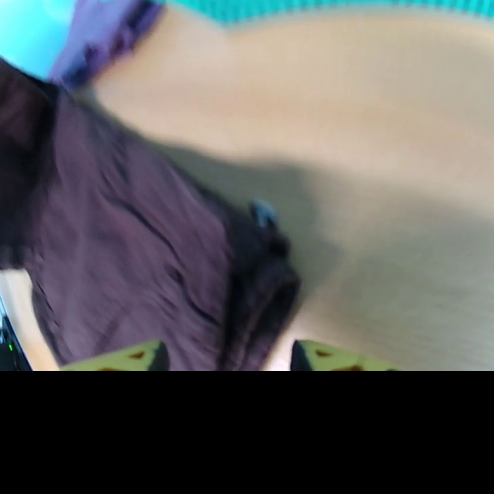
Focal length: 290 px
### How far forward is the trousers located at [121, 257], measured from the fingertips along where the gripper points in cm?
9.1 cm.

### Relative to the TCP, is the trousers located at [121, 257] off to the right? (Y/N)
N.

